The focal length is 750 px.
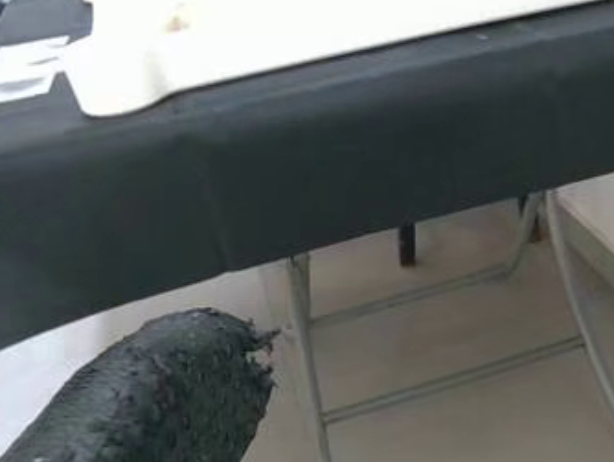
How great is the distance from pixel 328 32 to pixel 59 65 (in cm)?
20.1

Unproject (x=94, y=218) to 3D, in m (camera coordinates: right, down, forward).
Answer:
(-0.115, -0.006, 0.440)

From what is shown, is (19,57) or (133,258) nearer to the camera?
(133,258)

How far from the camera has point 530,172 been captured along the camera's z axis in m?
0.470

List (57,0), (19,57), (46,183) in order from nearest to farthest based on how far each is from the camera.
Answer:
1. (46,183)
2. (19,57)
3. (57,0)

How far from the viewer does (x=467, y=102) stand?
0.451 meters

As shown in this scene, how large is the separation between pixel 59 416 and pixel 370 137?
39.0 cm

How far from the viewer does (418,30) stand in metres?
0.483

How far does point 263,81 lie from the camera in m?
0.465

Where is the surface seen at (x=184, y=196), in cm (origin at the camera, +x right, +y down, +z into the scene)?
(-6.7, -1.9, 44.4)

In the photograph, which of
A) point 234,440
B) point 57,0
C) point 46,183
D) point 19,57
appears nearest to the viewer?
point 234,440

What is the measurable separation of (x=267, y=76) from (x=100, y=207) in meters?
0.125

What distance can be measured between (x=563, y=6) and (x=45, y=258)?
36.4cm

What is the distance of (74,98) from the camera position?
491mm

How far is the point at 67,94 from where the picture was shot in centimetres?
49.7

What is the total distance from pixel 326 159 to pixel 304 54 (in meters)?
0.073

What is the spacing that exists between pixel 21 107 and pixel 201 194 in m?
0.130

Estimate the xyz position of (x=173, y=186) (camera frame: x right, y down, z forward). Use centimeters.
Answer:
(-7.3, -2.4, 44.2)

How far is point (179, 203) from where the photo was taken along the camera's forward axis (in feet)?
1.461

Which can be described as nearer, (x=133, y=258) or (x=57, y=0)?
(x=133, y=258)

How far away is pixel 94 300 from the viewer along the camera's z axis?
1.485 ft

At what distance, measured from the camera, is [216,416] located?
0.088 meters

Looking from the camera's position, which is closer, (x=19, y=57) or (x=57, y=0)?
(x=19, y=57)
